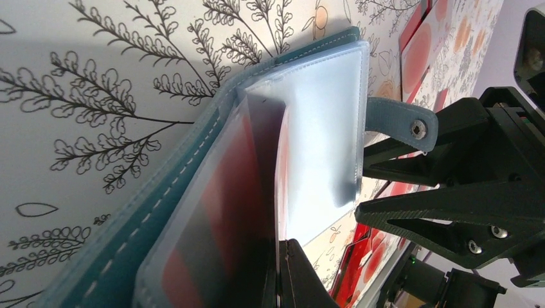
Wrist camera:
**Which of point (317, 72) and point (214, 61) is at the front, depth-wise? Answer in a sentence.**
Looking at point (317, 72) and point (214, 61), what sits nearer the lens is point (214, 61).

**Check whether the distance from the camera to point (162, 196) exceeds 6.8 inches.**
no

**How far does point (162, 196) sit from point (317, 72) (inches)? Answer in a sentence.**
From point (317, 72) to point (162, 196) it is 2.8 inches.

